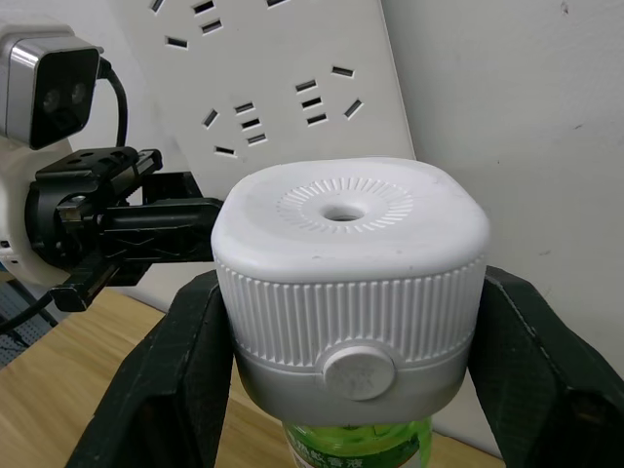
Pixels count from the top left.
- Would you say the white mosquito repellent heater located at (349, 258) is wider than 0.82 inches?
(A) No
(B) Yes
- B
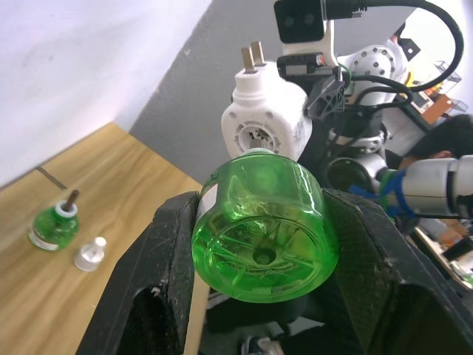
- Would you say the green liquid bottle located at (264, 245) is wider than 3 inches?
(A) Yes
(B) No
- B
